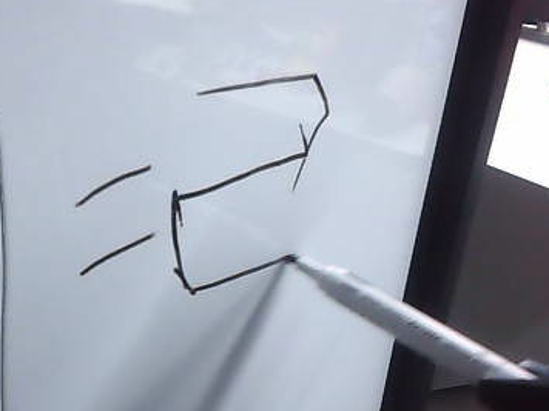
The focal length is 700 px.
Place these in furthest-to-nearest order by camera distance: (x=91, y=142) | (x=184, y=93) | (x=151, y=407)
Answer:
(x=151, y=407), (x=184, y=93), (x=91, y=142)

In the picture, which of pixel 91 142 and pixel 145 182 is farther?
pixel 145 182

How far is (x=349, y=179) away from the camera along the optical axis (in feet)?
1.167

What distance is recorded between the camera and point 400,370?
487 millimetres

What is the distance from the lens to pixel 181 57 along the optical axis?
24.3cm

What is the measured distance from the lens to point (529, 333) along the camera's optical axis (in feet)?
5.319

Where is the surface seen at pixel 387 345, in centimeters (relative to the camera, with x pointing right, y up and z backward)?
(7.5, -9.3, -46.8)

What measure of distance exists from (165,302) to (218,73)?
9.5 centimetres

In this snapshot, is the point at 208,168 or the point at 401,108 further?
the point at 401,108

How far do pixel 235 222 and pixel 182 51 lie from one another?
3.28 inches

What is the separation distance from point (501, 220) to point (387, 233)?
3.531 feet

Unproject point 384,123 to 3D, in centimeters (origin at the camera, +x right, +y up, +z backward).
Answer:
(5.5, 4.1, -36.0)

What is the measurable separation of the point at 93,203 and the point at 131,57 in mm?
50

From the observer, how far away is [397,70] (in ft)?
1.150

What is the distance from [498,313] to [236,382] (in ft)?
4.306

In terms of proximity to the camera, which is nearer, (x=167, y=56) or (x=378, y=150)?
(x=167, y=56)

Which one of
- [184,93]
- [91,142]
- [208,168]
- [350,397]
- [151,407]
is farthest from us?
[350,397]

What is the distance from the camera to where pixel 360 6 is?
309 mm

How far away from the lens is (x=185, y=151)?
0.261 metres

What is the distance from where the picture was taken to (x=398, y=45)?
344 millimetres

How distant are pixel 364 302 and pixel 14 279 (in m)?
0.156

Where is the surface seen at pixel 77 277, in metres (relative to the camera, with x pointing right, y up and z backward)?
(-0.070, -0.026, -0.243)

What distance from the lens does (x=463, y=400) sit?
1.647 meters
